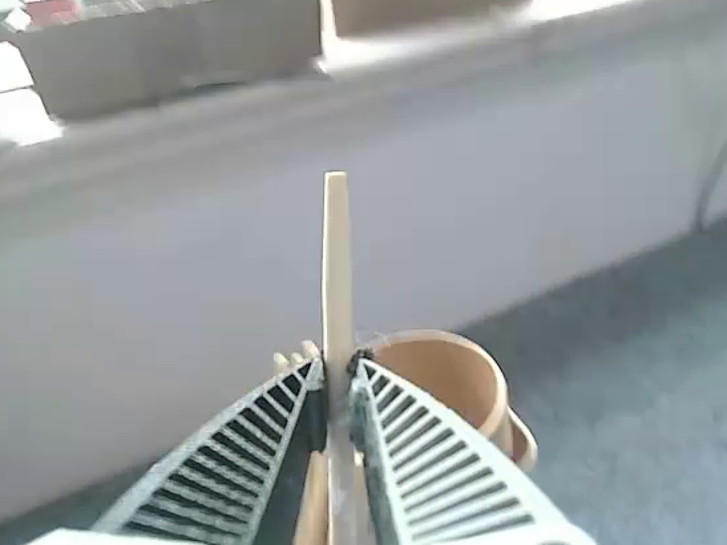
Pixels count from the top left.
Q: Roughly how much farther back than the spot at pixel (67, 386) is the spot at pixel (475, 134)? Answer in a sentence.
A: With the spot at pixel (67, 386) set to zero depth, the spot at pixel (475, 134) sits at 7.4 cm.
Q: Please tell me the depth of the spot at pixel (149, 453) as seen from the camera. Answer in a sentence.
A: The spot at pixel (149, 453) lies at roughly 49.4 cm from the camera.
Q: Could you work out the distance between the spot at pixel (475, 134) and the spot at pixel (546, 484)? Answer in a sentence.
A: The spot at pixel (475, 134) and the spot at pixel (546, 484) are 28.4 cm apart.
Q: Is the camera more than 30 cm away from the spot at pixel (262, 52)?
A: yes
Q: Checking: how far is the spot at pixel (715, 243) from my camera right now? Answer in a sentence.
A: The range from the camera to the spot at pixel (715, 243) is 67.0 cm.
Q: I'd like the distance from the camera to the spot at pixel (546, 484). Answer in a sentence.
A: The camera sees the spot at pixel (546, 484) at a depth of 42.7 cm.
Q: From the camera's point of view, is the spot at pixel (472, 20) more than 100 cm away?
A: no
